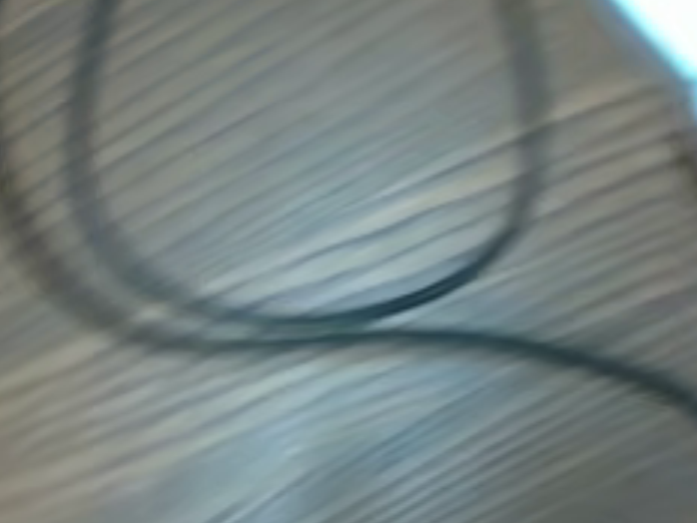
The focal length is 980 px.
The image puts the spot at pixel column 557, row 419 at a depth of 31.6 cm.
From the viewpoint of this photo, the spot at pixel column 211, row 371 is 32.6 cm away.
Measured from the camera, the spot at pixel column 157, row 91 is 34.4 cm away.
The depth of the spot at pixel column 334, row 19 is 34.4 cm.
The camera sees the spot at pixel column 100, row 127 at a depth of 34.4 cm.
